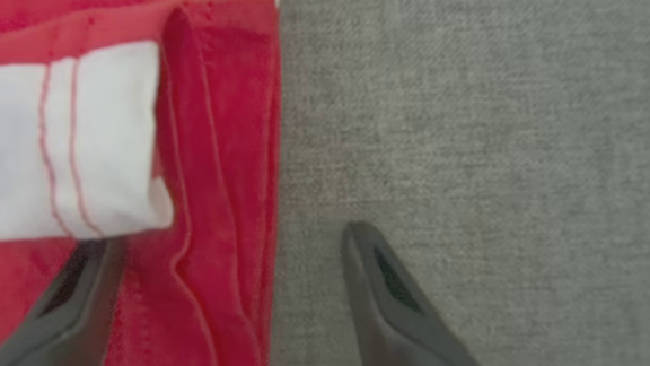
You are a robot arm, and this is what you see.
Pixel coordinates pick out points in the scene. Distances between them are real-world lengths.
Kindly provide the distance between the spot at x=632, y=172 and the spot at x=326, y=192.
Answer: approximately 5.4 cm
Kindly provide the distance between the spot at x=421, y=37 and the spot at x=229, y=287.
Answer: approximately 5.7 cm
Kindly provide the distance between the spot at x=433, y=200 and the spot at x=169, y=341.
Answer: approximately 5.3 cm
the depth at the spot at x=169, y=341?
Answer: approximately 9.3 cm
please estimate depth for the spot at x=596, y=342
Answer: approximately 10.3 cm
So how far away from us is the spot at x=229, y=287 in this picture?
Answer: approximately 9.4 cm
